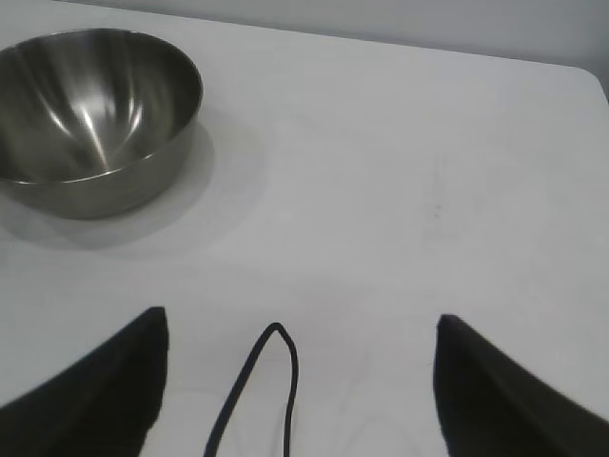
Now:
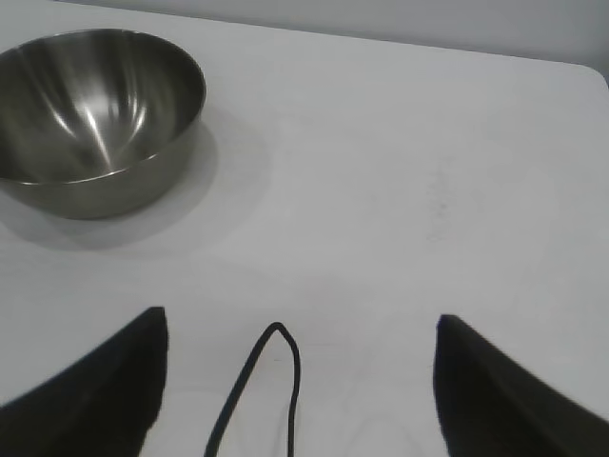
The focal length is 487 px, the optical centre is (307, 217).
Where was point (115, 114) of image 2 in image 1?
[112, 114]
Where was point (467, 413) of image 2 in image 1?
on the gripper
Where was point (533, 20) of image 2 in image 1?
[528, 22]
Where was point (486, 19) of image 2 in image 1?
[482, 21]
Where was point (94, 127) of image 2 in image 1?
[91, 126]
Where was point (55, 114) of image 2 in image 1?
[51, 113]
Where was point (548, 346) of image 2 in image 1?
[544, 345]
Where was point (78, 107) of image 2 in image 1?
[74, 106]
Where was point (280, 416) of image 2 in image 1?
[278, 416]
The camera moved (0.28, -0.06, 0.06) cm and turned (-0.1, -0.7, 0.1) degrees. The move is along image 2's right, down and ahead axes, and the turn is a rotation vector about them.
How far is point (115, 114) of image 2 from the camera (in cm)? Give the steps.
In image 1: (112, 114)
Lens distortion: small
Without the rotation = (112, 114) rotated by (0.1, 0.7, -0.1) degrees = (119, 114)
Shift in x = 119 - 115 = 4 px, too small to triangulate
Depth by eye ≈ 48.9 cm
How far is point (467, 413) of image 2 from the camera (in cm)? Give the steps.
In image 1: it moves with the camera, so can't triangulate
Depth by eye ≈ 10.2 cm
